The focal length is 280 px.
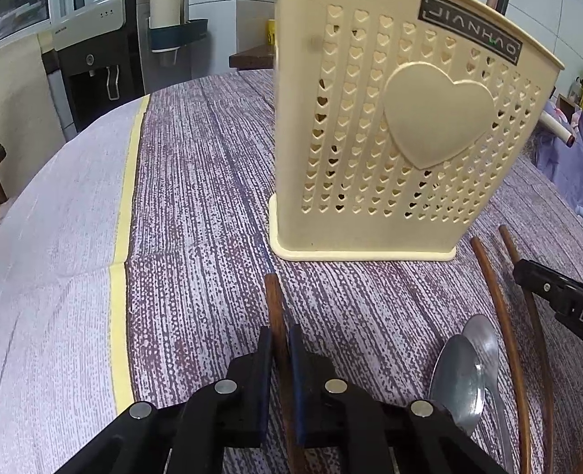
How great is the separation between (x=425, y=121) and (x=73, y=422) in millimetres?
212

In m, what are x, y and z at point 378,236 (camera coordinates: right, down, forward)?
(0.050, -0.001, 0.154)

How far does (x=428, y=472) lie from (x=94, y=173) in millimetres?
304

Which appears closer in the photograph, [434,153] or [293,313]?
[434,153]

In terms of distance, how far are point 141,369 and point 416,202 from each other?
162 millimetres

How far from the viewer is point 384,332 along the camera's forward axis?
0.134 meters

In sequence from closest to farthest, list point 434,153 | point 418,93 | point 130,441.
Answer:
point 130,441
point 418,93
point 434,153

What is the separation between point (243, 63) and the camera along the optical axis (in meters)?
0.658

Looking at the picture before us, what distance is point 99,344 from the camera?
112mm

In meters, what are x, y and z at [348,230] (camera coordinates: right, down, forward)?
(0.031, -0.004, 0.150)

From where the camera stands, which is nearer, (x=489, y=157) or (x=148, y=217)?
(x=489, y=157)

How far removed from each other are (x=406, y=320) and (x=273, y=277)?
0.078 m

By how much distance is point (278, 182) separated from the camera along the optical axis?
131mm

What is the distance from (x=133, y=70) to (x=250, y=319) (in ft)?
2.303

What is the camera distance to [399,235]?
0.508 ft

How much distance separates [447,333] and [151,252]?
18.4 cm

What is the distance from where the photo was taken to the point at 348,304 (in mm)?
144

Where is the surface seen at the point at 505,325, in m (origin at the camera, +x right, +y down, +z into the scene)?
(0.142, 0.053, 0.135)

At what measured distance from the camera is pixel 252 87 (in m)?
0.387

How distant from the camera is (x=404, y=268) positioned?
16.5 centimetres

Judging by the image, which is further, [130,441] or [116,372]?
[116,372]

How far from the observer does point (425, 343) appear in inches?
5.12

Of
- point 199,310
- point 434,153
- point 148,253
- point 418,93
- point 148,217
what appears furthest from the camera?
point 148,217
